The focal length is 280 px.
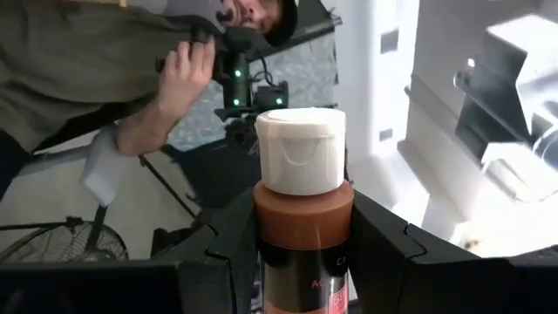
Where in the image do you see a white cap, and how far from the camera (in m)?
(300, 149), 0.084 m

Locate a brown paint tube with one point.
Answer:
(303, 228)

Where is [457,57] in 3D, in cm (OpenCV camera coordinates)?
(130.2, -70.7, 204.1)

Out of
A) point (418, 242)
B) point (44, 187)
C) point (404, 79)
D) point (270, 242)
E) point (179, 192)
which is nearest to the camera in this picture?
point (418, 242)

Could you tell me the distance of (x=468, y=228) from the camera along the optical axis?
2.742 meters

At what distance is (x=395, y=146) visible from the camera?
3191 mm

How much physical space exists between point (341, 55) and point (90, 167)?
2.216 m

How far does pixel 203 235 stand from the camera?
6.9 cm

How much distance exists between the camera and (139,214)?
6.898 feet

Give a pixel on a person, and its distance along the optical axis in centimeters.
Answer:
[113, 71], 63.5 centimeters

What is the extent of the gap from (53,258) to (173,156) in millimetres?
2080

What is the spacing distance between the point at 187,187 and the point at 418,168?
2.596 m

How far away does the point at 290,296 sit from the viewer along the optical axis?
92 millimetres

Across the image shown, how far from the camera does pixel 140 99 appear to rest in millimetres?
742

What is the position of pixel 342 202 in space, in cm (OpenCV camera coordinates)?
(2.0, 1.5, 8.7)

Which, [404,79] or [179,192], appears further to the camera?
[179,192]

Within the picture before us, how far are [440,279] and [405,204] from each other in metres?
3.603

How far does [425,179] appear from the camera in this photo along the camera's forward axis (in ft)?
10.252

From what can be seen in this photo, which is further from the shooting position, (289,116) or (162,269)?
(289,116)

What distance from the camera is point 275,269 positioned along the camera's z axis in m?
0.092
